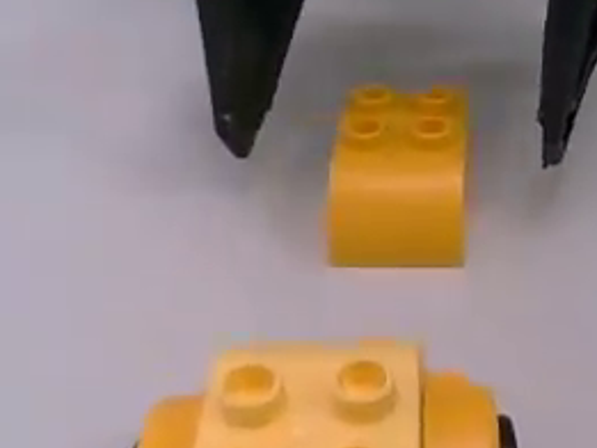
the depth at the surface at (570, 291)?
19.8 centimetres
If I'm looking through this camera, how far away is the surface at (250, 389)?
13.6 centimetres
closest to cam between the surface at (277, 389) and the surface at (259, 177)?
The surface at (277, 389)
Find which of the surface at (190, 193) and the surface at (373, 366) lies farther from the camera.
The surface at (190, 193)
